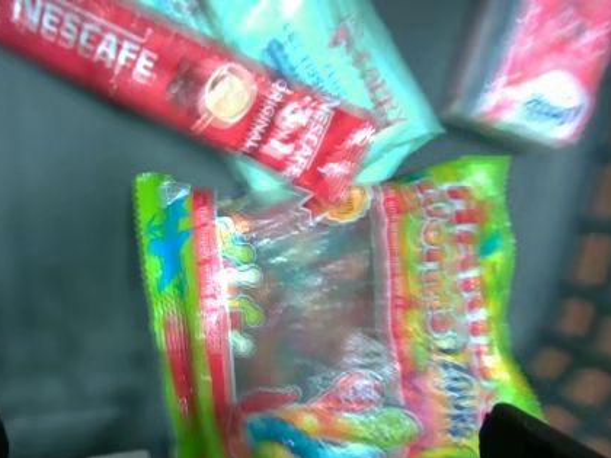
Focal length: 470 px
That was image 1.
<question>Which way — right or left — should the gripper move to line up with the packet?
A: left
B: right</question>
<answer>B: right</answer>
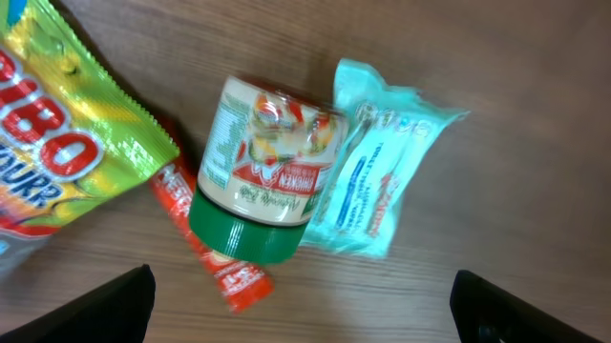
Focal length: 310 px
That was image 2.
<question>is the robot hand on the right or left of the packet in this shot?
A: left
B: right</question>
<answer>A: left</answer>
